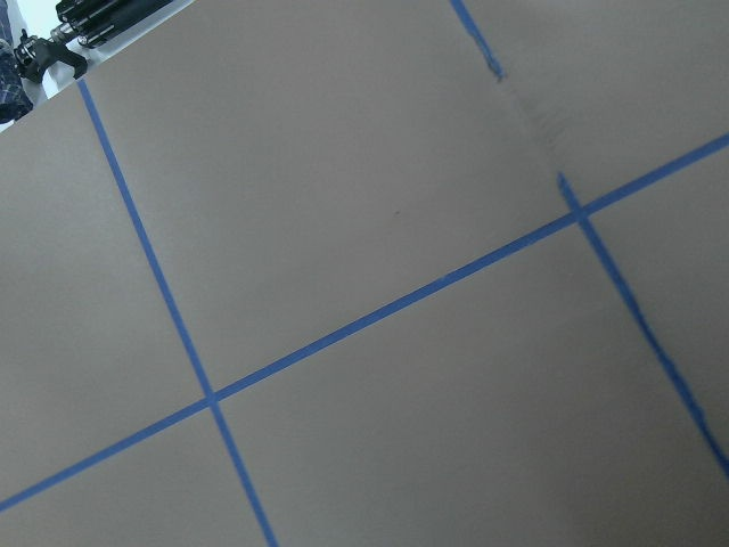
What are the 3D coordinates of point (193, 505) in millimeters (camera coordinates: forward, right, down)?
(546, -177, 236)

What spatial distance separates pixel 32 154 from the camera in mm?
626

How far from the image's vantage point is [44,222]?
615 millimetres

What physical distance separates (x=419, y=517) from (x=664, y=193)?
14.27 inches

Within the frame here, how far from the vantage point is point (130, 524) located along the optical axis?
1.845ft

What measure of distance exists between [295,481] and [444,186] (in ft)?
1.055

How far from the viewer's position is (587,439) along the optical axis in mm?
458

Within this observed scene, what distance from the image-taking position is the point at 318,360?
20.58 inches

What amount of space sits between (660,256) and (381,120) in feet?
0.928

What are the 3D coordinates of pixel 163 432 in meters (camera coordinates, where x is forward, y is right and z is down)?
(0.559, -0.213, 0.164)

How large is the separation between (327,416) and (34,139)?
0.477 m

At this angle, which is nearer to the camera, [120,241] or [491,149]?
[491,149]

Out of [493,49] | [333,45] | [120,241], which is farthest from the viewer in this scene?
[120,241]

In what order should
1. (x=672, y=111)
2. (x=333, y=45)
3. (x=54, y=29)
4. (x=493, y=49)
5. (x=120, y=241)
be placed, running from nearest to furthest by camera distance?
(x=672, y=111) → (x=493, y=49) → (x=333, y=45) → (x=120, y=241) → (x=54, y=29)

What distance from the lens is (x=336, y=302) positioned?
52.2cm

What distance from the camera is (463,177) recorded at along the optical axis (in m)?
0.500

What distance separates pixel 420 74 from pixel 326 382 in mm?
314

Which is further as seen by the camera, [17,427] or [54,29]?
[54,29]

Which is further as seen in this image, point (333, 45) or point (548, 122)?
point (333, 45)

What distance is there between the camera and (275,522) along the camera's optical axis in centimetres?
52.3

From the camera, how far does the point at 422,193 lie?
508 millimetres

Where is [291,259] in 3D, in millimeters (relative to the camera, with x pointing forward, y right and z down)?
(537, -75, -18)

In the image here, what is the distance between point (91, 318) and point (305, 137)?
1.026 feet
